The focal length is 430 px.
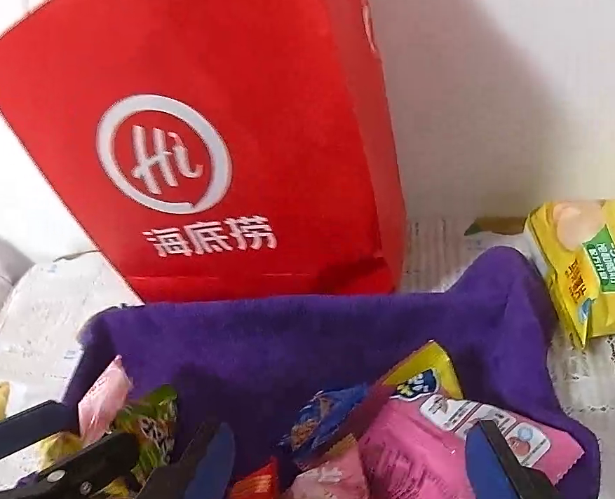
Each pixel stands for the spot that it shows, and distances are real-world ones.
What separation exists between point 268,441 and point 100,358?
16.4 centimetres

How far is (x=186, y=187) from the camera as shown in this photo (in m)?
0.248

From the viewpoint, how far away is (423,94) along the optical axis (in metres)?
0.305

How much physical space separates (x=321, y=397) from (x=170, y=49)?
20.0 cm

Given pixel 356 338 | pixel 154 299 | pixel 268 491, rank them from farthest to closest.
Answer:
pixel 154 299
pixel 356 338
pixel 268 491

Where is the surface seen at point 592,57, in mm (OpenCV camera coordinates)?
(202, -152, 245)

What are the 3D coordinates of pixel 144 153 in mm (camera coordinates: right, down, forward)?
(-94, -58, 233)

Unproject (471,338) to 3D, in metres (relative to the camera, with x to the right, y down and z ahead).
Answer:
(0.102, 0.054, 0.251)

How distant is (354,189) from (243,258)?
94 millimetres

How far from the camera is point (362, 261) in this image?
0.272 metres

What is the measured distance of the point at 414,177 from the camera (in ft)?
1.163

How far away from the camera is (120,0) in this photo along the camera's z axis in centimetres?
16.7

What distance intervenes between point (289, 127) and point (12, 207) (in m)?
0.472

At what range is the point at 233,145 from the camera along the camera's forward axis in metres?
0.222

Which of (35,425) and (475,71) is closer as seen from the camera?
(35,425)

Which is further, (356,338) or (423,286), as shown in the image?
(423,286)

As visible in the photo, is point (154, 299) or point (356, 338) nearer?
point (356, 338)

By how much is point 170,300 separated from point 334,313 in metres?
0.143

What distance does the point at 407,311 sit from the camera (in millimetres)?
266

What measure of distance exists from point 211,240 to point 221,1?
0.156m

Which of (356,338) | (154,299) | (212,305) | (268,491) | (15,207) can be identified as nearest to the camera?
(268,491)

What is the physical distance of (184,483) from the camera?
0.079 m

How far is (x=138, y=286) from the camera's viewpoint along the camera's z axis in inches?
13.59
